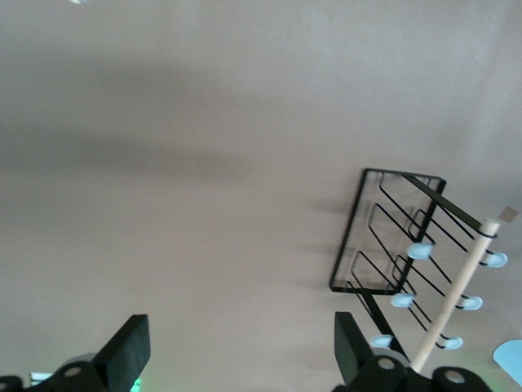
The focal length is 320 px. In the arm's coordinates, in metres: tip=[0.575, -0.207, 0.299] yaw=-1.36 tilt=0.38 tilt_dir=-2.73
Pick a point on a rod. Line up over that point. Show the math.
Rod: at (490, 226)
Spot straight below the gripper: (237, 146)
Gap right in the picture ≈ 0.225 m
Gap up in the picture ≈ -0.023 m
Picture right, in the arm's axes = (cos(yaw), sin(yaw)) = (cos(-1.36), sin(-1.36)) = (0.209, -0.978)
Picture up, in the arm's axes = (-sin(yaw), cos(yaw)) = (0.978, 0.209)
Move = gap right · picture right + gap up · picture up = 0.225 · (0.209, -0.978) + (-0.023) · (0.978, 0.209) = (0.025, -0.225) m
Target = tip + move = (0.575, -0.207) + (0.025, -0.225) = (0.600, -0.432) m
Distance to move = √(0.025² + (-0.225)²) = 0.226 m
Already lined up (within 0.02 m)? 0.226 ≥ 0.02, so no
